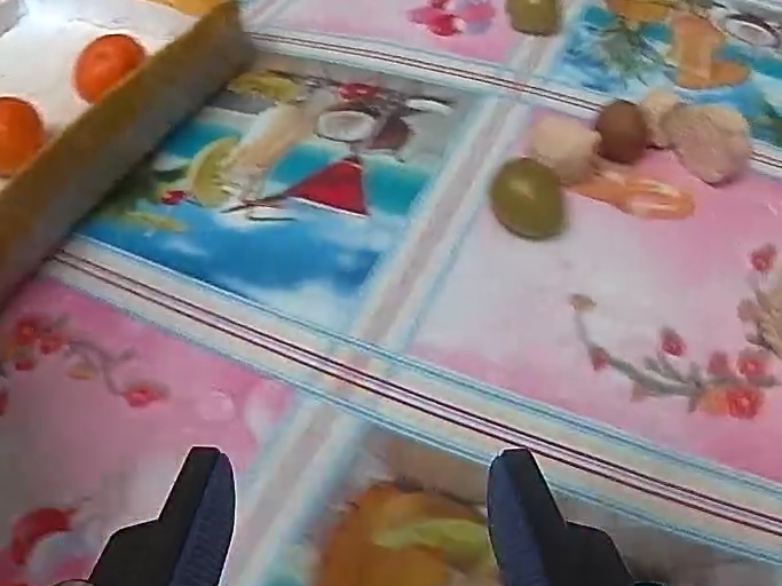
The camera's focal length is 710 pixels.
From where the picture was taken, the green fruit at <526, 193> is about 0.22 meters away.
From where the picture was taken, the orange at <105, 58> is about 0.28 meters away.
